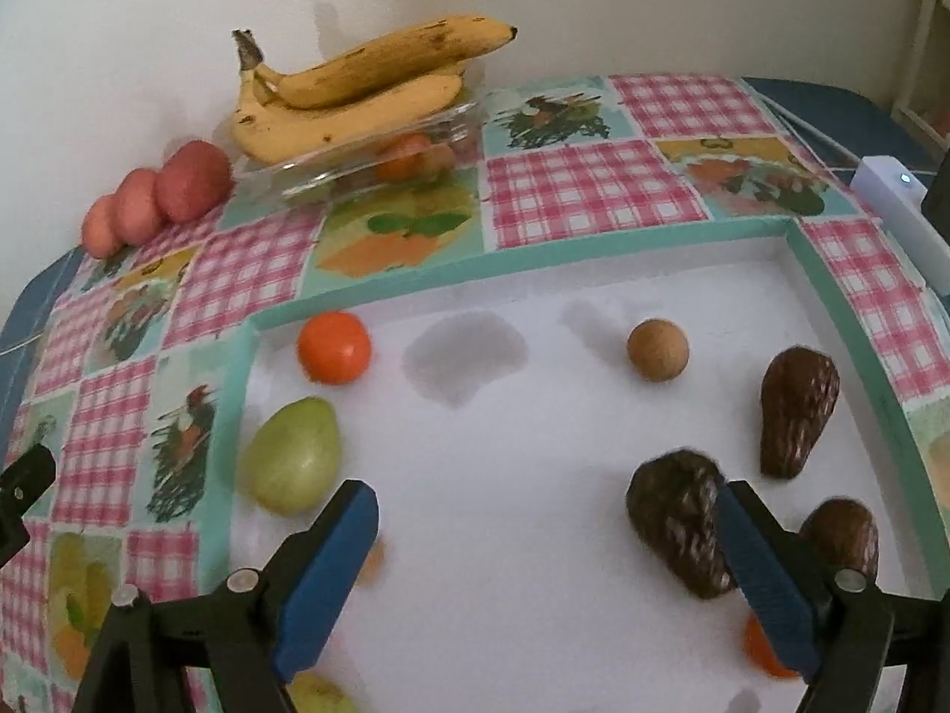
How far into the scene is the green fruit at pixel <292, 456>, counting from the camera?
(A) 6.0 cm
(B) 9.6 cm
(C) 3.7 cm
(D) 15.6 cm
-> (D)
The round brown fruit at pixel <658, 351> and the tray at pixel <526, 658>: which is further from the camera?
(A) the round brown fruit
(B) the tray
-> (A)
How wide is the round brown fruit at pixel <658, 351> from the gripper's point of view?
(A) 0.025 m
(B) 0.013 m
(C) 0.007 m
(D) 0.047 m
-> (A)
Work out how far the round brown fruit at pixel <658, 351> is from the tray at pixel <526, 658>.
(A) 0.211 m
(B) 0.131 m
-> (B)
